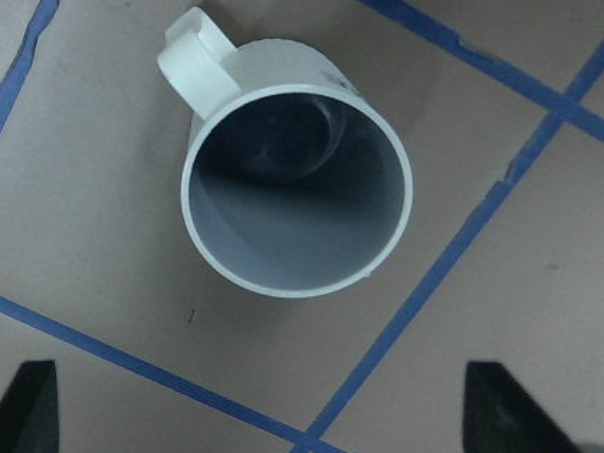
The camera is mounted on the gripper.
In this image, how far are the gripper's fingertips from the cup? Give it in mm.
around 181 millimeters

